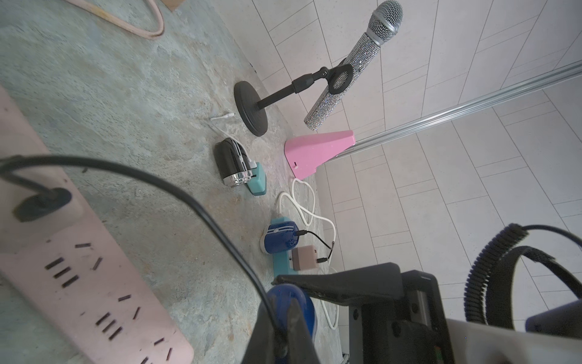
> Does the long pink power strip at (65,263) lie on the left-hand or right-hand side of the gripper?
left
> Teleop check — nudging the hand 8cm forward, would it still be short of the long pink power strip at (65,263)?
no
